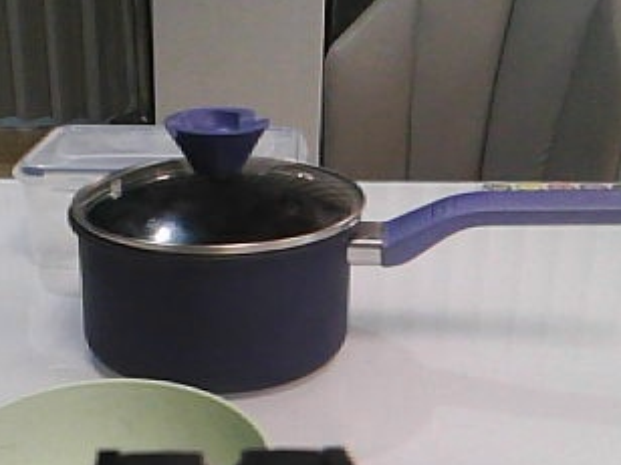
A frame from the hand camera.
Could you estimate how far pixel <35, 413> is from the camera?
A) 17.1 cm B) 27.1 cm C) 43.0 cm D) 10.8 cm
C) 43.0 cm
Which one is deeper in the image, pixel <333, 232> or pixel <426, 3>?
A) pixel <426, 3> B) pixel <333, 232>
A) pixel <426, 3>
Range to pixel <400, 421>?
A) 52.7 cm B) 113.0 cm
A) 52.7 cm
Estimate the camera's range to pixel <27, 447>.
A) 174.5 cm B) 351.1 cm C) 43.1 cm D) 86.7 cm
C) 43.1 cm
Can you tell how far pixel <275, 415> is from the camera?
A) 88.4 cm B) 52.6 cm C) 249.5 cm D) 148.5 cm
B) 52.6 cm
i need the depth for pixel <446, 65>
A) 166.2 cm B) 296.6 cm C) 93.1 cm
A) 166.2 cm
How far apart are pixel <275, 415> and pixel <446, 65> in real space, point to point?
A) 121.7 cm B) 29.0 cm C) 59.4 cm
A) 121.7 cm
